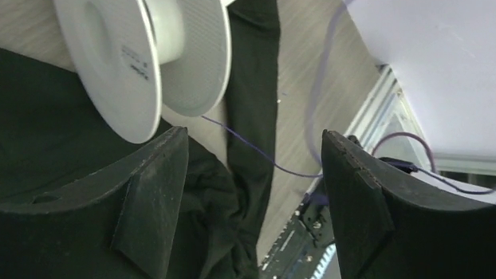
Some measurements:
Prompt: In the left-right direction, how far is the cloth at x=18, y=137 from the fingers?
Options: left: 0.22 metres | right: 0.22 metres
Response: left: 0.22 metres

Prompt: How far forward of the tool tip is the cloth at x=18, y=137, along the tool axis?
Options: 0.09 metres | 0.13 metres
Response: 0.09 metres

